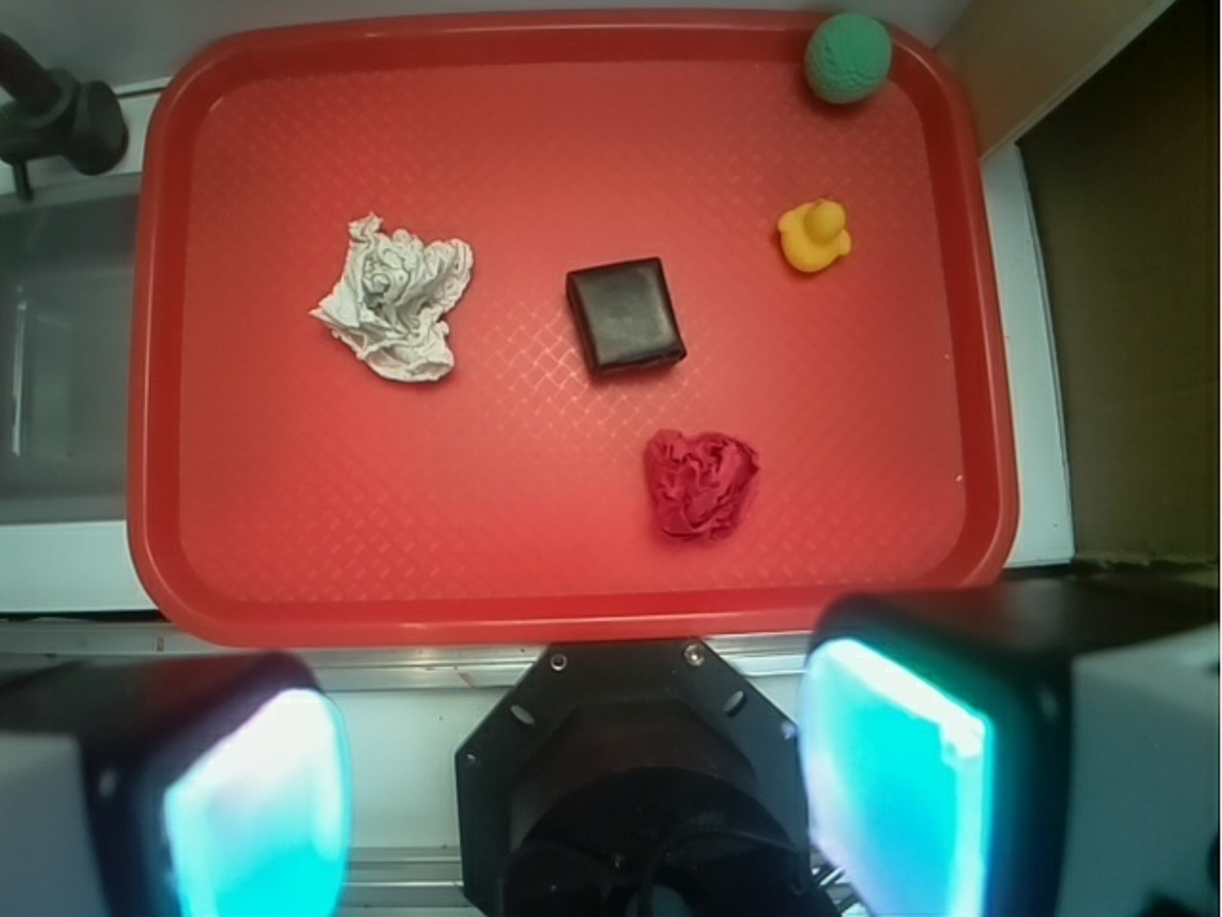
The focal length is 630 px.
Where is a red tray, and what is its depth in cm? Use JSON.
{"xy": [189, 554], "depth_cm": 27.0}
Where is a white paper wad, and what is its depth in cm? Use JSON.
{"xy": [394, 297], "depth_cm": 26.4}
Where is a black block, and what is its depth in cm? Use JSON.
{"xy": [627, 318], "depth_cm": 26.7}
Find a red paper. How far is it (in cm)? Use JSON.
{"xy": [701, 480], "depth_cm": 26.3}
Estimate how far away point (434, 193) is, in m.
0.286
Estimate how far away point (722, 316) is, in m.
0.288
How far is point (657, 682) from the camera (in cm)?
26.2
